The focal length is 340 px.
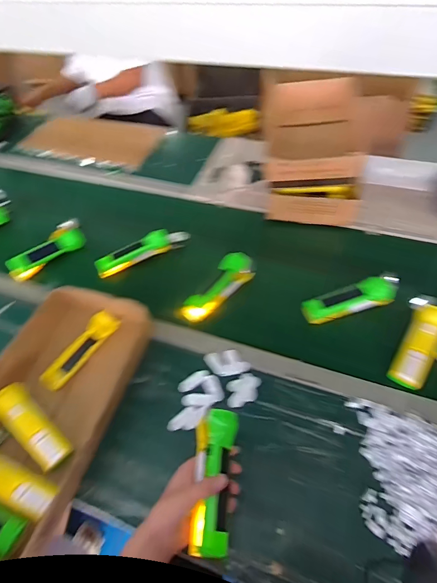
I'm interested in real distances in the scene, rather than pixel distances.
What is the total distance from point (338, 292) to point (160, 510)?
508 millimetres

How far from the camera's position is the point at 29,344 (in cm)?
63.7

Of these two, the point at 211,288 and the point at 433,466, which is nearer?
the point at 433,466

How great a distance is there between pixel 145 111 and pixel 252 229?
1.124 metres

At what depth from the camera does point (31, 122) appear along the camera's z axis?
1367 millimetres

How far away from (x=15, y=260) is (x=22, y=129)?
84.4 centimetres

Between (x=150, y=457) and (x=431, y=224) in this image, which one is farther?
(x=431, y=224)

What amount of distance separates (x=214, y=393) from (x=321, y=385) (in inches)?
7.61

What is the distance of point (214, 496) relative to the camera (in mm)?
413

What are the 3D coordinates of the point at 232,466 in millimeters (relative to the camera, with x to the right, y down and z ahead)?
(19, 241, 466)

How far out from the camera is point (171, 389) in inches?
24.26

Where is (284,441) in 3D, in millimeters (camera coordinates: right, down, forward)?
(110, 249, 562)

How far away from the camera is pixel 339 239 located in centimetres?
86.7

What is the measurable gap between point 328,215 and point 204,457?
2.101 ft

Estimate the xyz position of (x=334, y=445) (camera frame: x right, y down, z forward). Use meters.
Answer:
(0.184, 0.245, 0.536)

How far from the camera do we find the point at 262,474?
55.0 cm

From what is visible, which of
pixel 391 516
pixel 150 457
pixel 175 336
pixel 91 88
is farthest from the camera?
pixel 91 88

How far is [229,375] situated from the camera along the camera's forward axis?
2.044 ft

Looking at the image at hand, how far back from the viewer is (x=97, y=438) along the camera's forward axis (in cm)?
54.3

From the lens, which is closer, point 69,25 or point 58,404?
point 58,404

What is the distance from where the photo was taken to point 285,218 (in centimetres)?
88.8

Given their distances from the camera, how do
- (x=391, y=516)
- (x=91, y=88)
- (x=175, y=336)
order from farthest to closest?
1. (x=91, y=88)
2. (x=175, y=336)
3. (x=391, y=516)

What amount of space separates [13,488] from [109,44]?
200.0 centimetres
